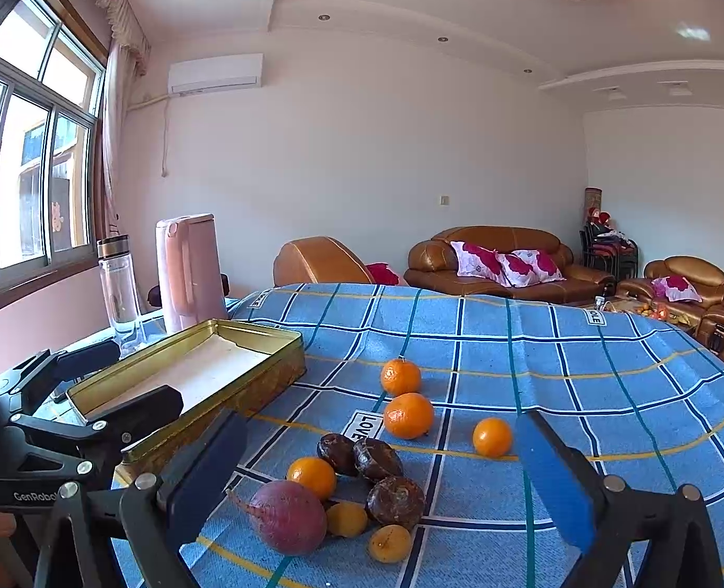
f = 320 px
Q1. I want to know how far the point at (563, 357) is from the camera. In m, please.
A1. I'd say 0.378 m.

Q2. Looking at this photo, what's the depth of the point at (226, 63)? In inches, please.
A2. I'd estimate 75.5 in.

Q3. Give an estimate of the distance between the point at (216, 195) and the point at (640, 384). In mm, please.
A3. Looks like 2720 mm.

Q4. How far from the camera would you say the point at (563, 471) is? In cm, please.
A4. It's roughly 6.3 cm from the lens.

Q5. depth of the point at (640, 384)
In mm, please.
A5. The camera is 281 mm from the point at (640, 384).

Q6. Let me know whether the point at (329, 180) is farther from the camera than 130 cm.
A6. Yes.

